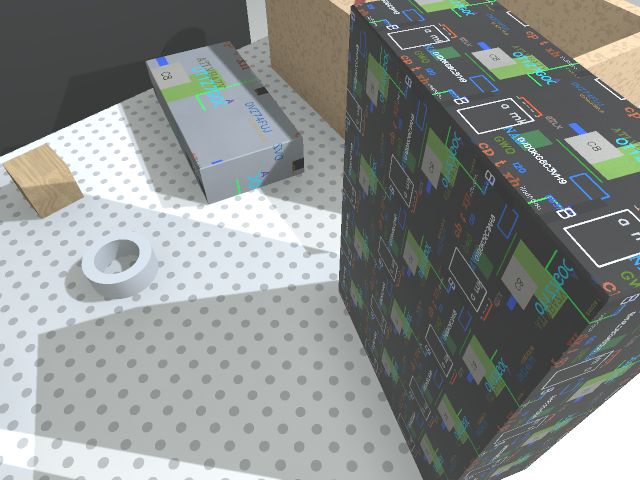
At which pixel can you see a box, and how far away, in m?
(225, 121), 0.413 m

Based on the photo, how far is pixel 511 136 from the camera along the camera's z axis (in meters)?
0.136

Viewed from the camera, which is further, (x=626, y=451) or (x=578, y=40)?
(x=578, y=40)

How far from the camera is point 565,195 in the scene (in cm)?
12.1

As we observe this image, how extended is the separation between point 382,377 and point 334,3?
288 mm

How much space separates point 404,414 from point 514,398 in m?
0.129

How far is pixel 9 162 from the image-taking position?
0.384m

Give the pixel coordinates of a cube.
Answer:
(43, 180)

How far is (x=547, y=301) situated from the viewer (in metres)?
0.120

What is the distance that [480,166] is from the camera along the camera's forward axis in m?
0.133

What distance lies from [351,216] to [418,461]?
141mm

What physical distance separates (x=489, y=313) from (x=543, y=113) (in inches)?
2.47

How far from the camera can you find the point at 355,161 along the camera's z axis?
0.235m

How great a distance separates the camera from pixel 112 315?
33.5cm

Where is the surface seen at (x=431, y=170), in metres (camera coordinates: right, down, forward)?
(0.038, -0.024, 0.162)

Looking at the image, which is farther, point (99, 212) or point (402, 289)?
point (99, 212)

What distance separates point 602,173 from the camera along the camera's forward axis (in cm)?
12.6

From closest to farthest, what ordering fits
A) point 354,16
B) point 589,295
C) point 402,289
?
point 589,295 → point 354,16 → point 402,289

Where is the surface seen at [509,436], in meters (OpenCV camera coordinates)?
(0.071, 0.073, 0.178)
